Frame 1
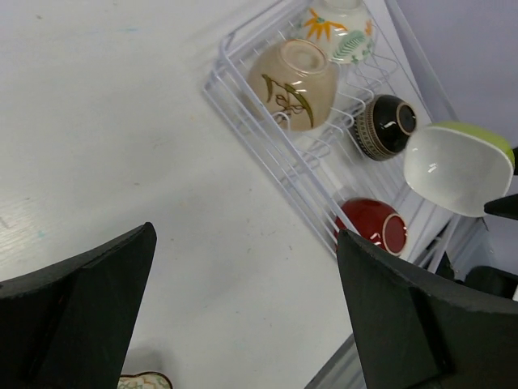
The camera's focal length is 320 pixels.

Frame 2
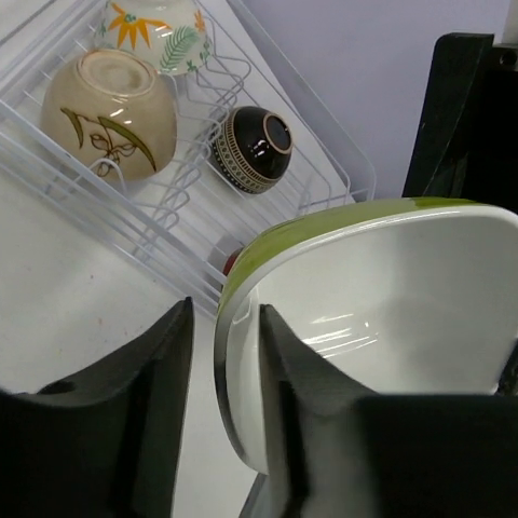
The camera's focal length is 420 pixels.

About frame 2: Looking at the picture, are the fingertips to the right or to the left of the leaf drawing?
right

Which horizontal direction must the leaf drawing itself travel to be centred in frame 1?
left

